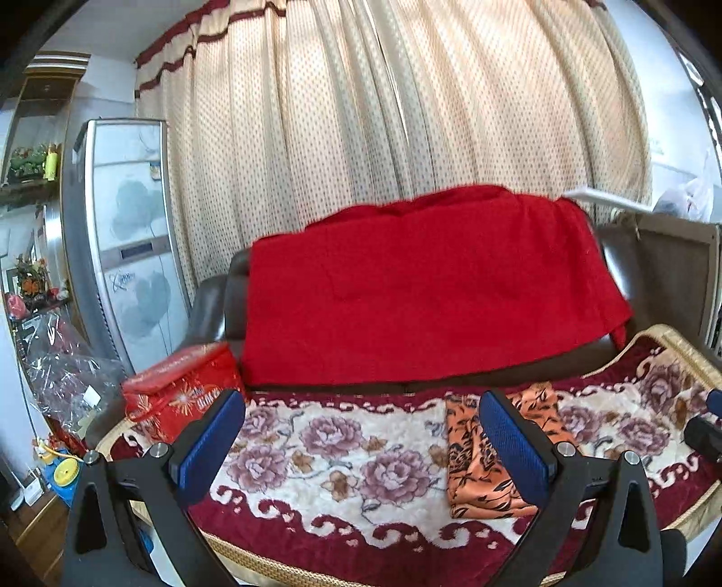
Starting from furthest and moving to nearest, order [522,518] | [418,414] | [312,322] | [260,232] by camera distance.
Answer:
[260,232], [312,322], [418,414], [522,518]

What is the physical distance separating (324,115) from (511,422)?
4.273ft

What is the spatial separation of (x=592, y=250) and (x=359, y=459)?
2.960 feet

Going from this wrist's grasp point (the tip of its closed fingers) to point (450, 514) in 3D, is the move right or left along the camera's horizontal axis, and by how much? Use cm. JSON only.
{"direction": "right", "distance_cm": 14.3}

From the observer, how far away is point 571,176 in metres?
0.86

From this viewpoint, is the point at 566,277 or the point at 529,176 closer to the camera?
the point at 566,277

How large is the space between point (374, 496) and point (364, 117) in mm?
1277

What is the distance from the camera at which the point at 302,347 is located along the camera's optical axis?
0.86m

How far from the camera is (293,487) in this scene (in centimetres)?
44.5

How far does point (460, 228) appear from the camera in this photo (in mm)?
795

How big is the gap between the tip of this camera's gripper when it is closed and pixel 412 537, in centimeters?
37.3

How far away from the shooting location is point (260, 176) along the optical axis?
113.8 centimetres

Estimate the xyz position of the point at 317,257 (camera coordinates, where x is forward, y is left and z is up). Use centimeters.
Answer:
(94.0, 14.4, 18.1)

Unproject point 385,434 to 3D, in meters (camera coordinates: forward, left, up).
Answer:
(0.584, -0.058, -0.281)

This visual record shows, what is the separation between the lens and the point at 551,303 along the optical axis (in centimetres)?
66.9

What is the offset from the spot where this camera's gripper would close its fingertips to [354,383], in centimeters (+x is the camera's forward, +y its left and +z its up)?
(64.9, 1.5, -17.5)

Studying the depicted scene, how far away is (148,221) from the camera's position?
3.530ft

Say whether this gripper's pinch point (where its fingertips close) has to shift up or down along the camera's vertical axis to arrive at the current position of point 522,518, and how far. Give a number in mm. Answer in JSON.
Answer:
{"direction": "down", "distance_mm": 276}

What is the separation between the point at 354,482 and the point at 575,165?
1.41 metres

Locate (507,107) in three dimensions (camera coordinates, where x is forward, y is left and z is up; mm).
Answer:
(844, -642, 876)

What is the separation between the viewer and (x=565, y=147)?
83.0 cm

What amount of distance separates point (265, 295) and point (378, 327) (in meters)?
0.44

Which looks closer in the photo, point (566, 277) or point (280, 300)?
point (566, 277)

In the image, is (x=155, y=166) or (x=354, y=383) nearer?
(x=354, y=383)

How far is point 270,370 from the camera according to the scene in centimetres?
86.4

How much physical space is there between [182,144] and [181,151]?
0.05 m

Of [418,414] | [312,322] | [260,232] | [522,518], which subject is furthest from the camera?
[260,232]
